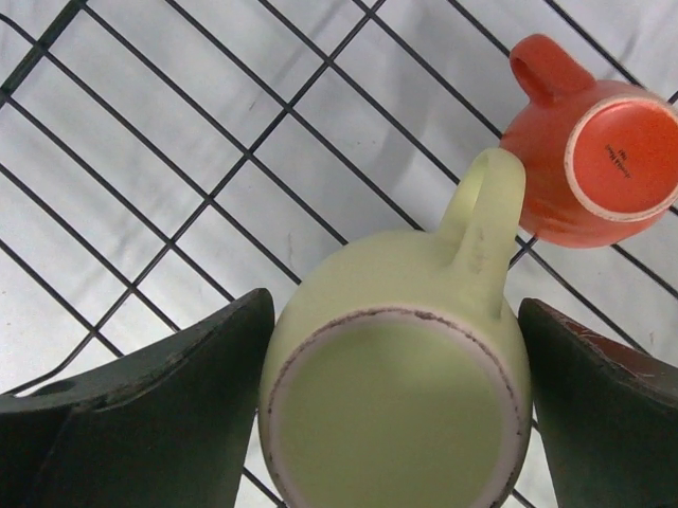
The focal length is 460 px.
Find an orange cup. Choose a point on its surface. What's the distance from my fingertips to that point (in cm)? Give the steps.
Where the fingertips would meet: pixel (393, 310), depth ≈ 14.9 cm
Orange cup: pixel (596, 137), depth ≈ 13.1 cm
Ahead = object depth - fingertip depth = 13.1 - 14.9 = -1.8 cm
Right of the fingertips ≈ 5.9 cm
Down from the fingertips ≈ -5.2 cm
Distance = √(ahead² + right² + down²) = √((-1.8)² + 5.9² + (-5.2)²) = 8.1 cm
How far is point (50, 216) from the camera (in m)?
0.226
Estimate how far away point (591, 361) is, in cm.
9.3
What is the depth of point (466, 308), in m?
0.095
